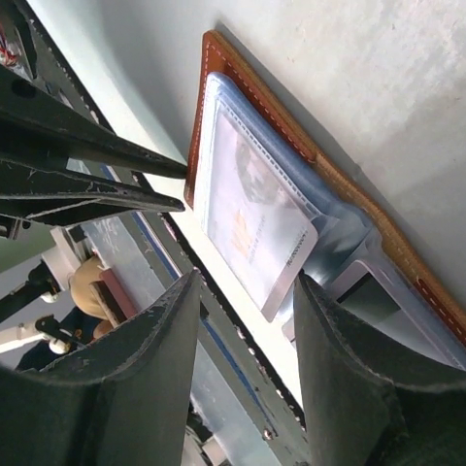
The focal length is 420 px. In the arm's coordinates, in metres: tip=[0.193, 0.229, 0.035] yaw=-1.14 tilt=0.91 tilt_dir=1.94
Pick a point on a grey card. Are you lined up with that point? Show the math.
Grey card: at (364, 285)
Going straight down, the gripper lands at: (273, 262)
Error right in the picture: about 0.035 m
Error up in the picture: about 0.023 m (as if seen from straight overhead; perspective puts the point's pixel below the landing spot)
Picture right, in the arm's axes = (cos(yaw), sin(yaw)) = (cos(-1.14), sin(-1.14)) = (0.418, -0.909)
Picture up, in the arm's axes = (-sin(yaw), cos(yaw)) = (0.909, 0.418)
Move = error right * picture right + error up * picture up = 0.035 * (0.418, -0.909) + 0.023 * (0.909, 0.418) = (0.036, -0.022) m
Target = tip + move = (0.193, 0.229) + (0.036, -0.022) = (0.229, 0.207) m
Length of the move = sqrt(0.036^2 + (-0.022)^2) = 0.042 m
Lined up (within 0.02 m)? 0.042 >= 0.02, so no
